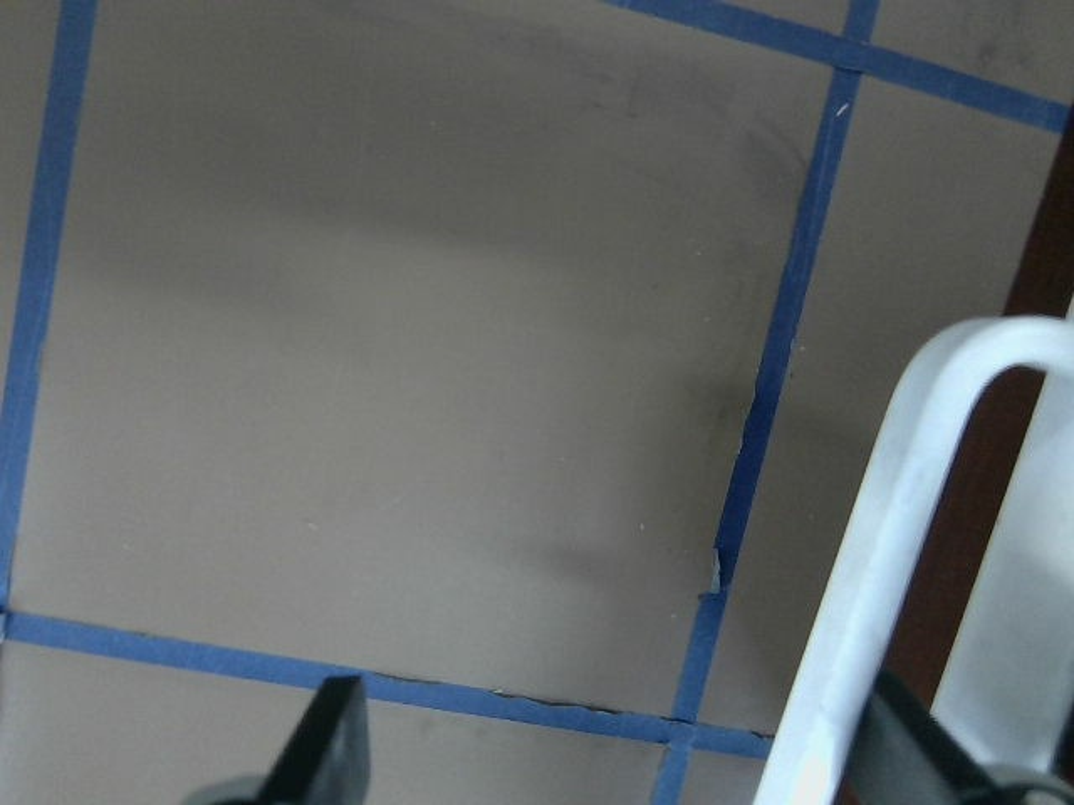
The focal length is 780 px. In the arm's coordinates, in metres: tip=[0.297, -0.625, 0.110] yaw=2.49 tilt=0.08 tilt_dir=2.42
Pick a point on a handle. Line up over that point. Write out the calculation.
Handle: at (873, 569)
Going straight down, the gripper lands at: (550, 540)
Gap right in the picture ≈ 0.051 m
Gap up in the picture ≈ 0.027 m, ignoring height (the point only appears below the landing spot because of the viewpoint)
Picture right, in the arm's axes = (cos(yaw), sin(yaw)) = (cos(2.49), sin(2.49)) = (-0.795, 0.606)
Picture up, in the arm's axes = (-sin(yaw), cos(yaw)) = (-0.606, -0.795)
Move = gap right × picture right + gap up × picture up = 0.051 × (-0.795, 0.606) + 0.027 × (-0.606, -0.795) = (-0.057, 0.009) m
New position = tip + move = (0.297, -0.625) + (-0.057, 0.009) = (0.240, -0.616) m
Length of the move = √((-0.057)² + 0.009²) = 0.058 m
Lined up to begin with (within 0.02 m)? 0.058 ≥ 0.02, so no
